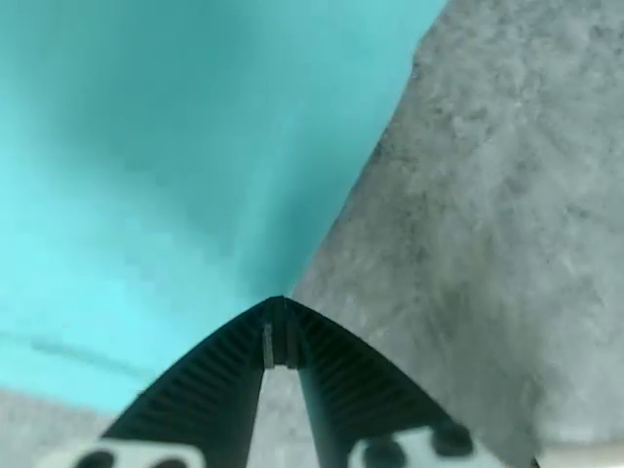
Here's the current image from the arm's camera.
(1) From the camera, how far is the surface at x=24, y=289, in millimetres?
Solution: 151 mm
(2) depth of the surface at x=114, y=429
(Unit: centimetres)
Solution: 8.0 cm
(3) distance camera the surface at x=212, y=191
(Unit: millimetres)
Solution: 140 mm
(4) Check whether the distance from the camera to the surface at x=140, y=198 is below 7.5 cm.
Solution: no
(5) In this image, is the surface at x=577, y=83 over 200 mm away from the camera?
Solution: no
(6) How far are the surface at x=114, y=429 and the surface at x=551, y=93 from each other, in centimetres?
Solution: 14.6 cm
